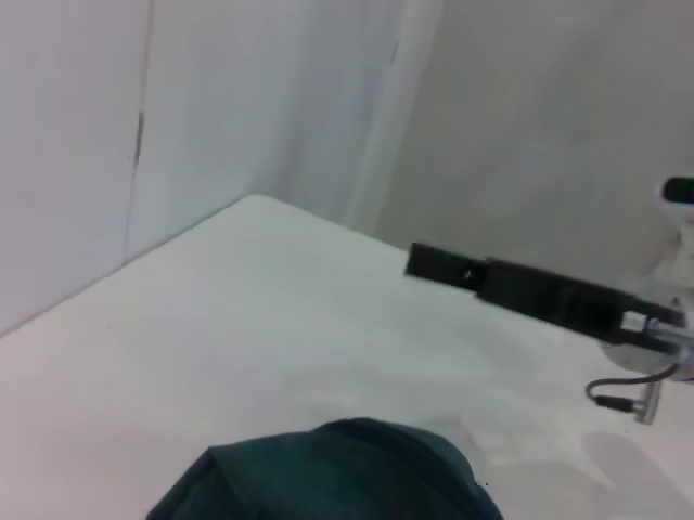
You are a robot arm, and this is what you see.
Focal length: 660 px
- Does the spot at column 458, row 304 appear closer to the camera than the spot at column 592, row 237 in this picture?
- yep
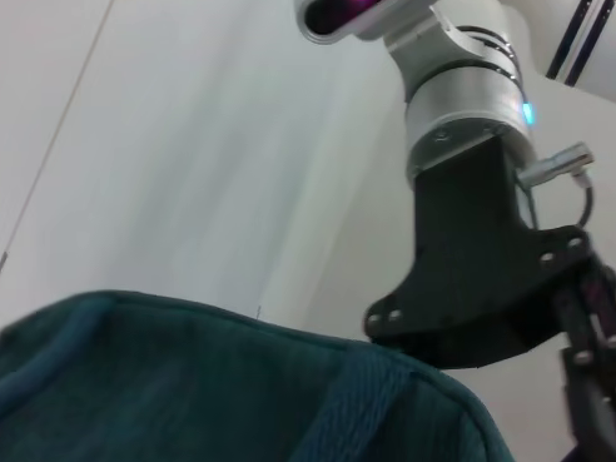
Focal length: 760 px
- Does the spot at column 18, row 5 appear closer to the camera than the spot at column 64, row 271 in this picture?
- yep
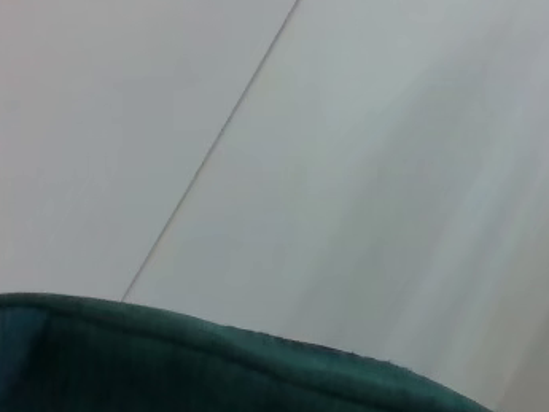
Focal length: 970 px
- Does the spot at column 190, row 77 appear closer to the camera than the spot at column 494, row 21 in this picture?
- yep
